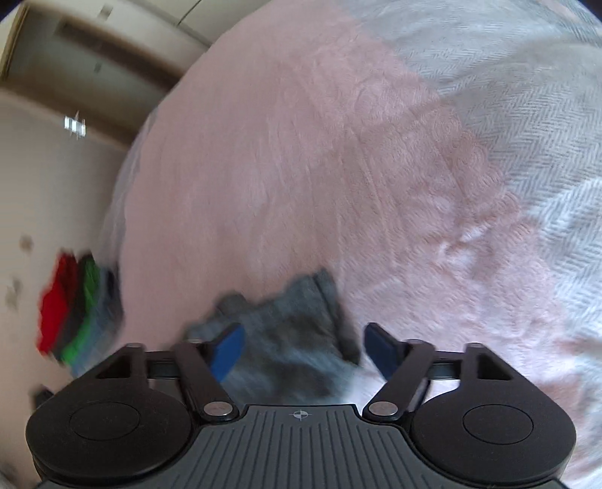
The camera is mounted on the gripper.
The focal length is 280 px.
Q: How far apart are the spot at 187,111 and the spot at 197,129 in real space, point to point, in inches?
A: I'd say 6.7 in.
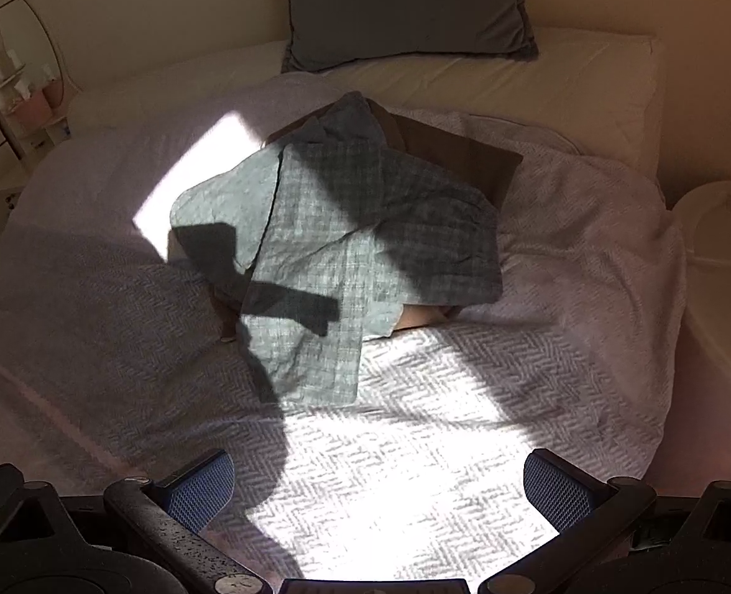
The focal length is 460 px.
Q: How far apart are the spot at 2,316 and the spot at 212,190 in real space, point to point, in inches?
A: I'd say 26.1 in.
